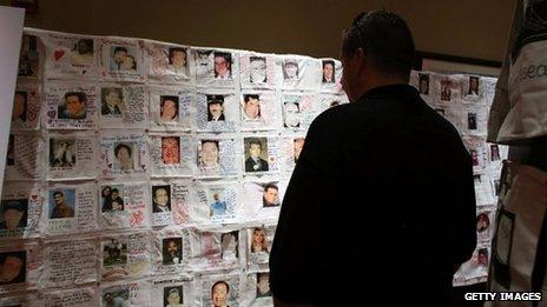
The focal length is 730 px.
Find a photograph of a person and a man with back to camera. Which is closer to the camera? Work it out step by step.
Photograph of a person: at (28, 57), depth ≈ 281.8 cm
Man with back to camera: at (376, 185), depth ≈ 211.5 cm
Comparison: 211.5 < 281.8
Answer: man with back to camera
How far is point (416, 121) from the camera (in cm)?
220.3
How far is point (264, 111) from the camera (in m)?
3.350
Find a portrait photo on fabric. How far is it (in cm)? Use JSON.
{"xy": [256, 154], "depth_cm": 332.1}
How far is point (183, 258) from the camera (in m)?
3.113
